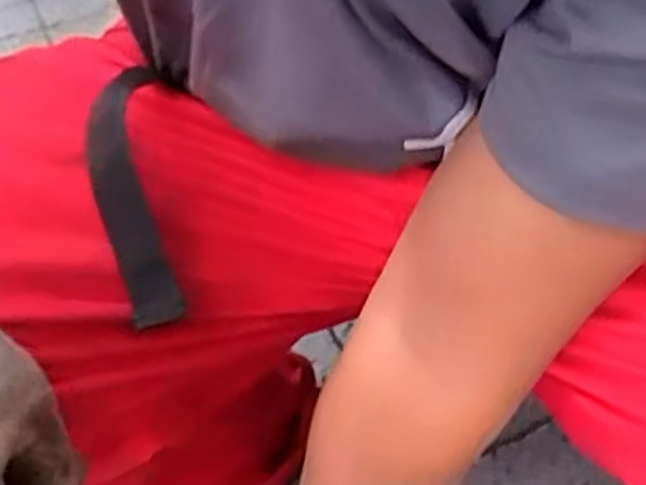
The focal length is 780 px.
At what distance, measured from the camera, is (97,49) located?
511mm

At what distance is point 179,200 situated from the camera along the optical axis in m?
0.394

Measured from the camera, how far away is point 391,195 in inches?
15.20

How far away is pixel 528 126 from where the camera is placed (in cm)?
24.0

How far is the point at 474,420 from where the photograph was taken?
0.304 metres

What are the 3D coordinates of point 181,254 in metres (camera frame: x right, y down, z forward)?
(-0.063, 0.008, 0.391)

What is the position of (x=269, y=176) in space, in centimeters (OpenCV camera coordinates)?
(-2.2, -3.0, 39.6)

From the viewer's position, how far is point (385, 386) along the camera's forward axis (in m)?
0.335

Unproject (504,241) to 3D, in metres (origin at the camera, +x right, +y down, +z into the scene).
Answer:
(0.064, 0.000, 0.268)

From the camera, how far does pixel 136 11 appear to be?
0.400m

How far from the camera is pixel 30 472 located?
283mm

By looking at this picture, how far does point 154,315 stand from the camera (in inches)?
14.55

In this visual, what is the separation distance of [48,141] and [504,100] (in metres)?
0.263
